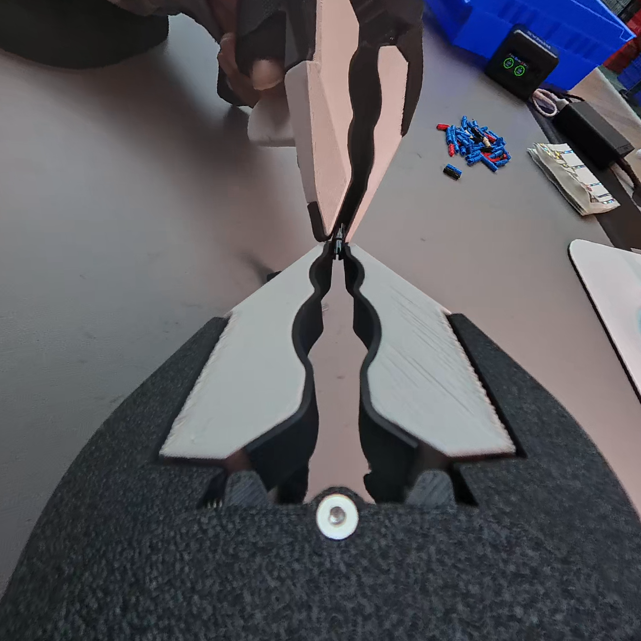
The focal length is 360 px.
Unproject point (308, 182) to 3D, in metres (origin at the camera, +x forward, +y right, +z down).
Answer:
(0.139, -0.004, -0.056)

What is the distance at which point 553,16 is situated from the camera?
0.437 metres

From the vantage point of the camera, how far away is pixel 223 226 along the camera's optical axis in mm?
209

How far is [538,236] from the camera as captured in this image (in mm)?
323

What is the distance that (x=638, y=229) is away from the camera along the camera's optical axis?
0.411 meters

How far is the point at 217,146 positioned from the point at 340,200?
0.450 ft

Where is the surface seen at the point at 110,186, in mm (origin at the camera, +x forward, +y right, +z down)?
(196, -112, -74)

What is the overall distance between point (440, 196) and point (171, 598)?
0.310 m

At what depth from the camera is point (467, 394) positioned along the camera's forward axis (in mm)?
75

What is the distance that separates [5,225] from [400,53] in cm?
20.1

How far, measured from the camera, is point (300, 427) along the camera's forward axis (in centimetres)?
7.3

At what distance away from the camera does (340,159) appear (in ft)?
0.445

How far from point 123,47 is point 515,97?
483 mm

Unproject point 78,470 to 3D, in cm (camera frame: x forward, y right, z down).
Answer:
(6.6, -4.0, 2.4)

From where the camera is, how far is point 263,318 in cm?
9.7

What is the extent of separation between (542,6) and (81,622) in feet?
2.203

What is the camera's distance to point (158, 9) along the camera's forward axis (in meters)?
0.225

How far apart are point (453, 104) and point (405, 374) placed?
1.381 feet
